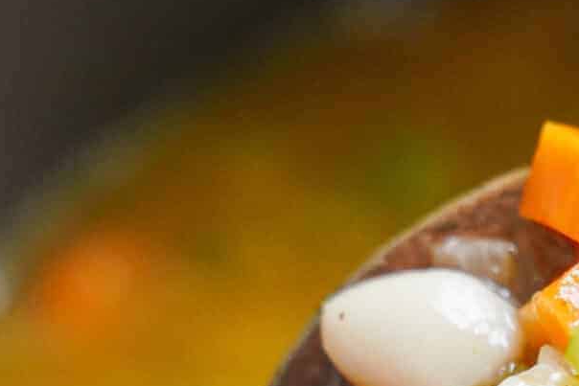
the white bean @ [424, 340] z-depth = 8.9 inches
sensor-to-surface at [440, 16] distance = 14.1 inches
the surface at [106, 40] camera depth = 13.4 inches
straight-line distance the surface at [530, 82] to the white bean @ [424, 340] = 5.1 inches
the surface at [530, 82] range from camera = 13.8 inches
